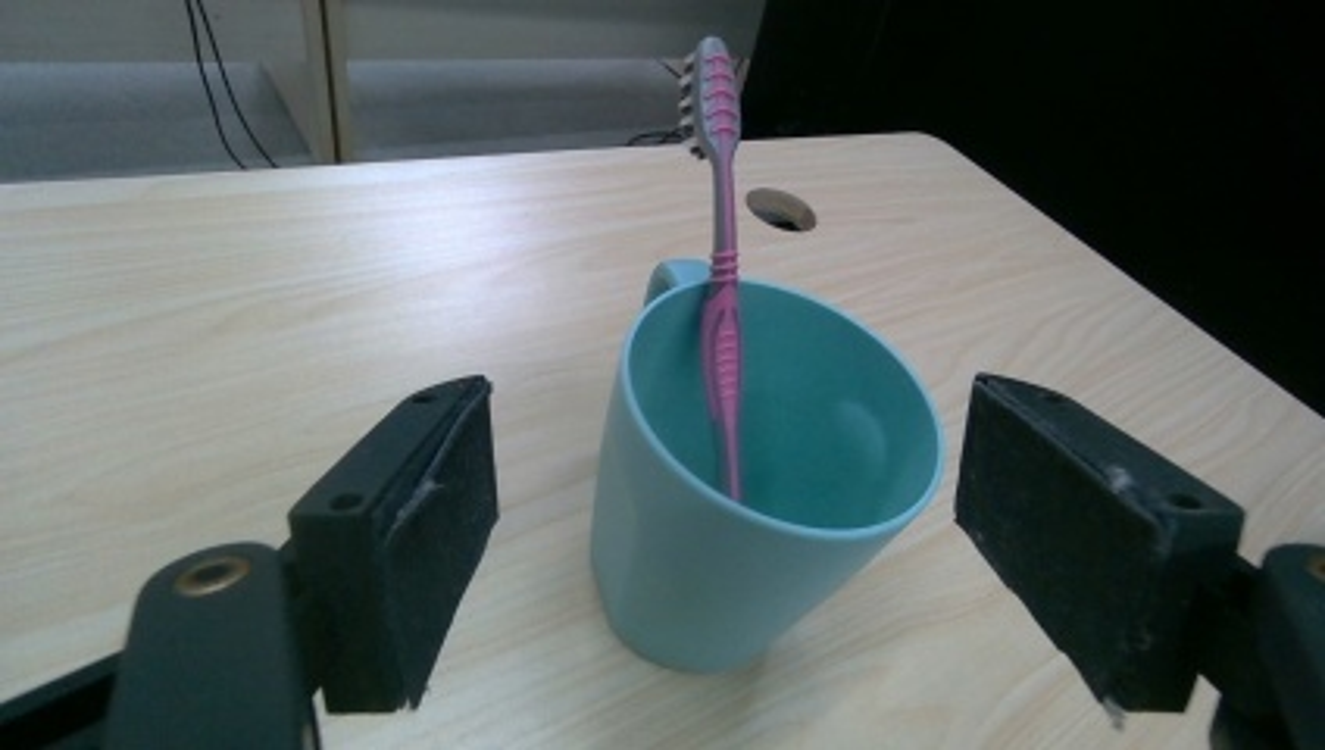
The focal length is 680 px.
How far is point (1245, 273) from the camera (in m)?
0.817
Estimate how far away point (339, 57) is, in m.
1.292
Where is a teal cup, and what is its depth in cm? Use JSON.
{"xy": [714, 567], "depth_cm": 16.2}
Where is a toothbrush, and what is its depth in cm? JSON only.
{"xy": [710, 101], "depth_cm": 18.0}
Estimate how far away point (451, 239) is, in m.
0.341
